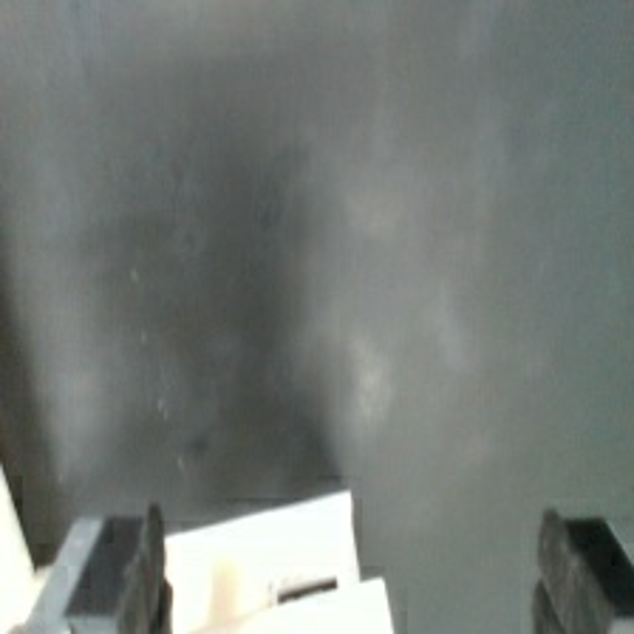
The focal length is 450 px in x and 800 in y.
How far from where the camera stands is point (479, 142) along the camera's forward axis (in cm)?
13.6

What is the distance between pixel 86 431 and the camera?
14.4cm

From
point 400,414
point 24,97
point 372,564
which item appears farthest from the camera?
point 372,564

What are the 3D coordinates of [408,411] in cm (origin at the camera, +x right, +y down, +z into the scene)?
(3.2, 2.1, 16.4)

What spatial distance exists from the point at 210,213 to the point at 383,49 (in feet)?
0.181

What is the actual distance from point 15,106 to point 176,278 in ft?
0.152

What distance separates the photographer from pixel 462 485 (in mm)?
180

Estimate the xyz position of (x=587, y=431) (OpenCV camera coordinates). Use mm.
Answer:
(108, 27, 182)

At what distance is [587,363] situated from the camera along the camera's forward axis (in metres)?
0.171

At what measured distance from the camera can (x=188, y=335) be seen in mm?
140

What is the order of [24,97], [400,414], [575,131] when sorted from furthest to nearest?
[400,414] > [575,131] > [24,97]

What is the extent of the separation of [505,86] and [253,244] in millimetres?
79

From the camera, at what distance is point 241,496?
6.42 inches

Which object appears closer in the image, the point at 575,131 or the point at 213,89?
the point at 213,89

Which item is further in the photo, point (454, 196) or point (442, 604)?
point (442, 604)

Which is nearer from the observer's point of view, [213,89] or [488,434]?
[213,89]

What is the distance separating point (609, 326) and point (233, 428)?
0.458ft

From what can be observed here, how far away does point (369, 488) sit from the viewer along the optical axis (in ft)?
0.565

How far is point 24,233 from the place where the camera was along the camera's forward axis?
4.84 inches

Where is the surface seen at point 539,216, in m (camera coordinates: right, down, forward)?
(0.071, -0.018, 0.147)

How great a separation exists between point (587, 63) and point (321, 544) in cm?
12.0

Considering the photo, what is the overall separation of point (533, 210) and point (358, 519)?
0.090m

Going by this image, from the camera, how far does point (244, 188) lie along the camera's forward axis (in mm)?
129
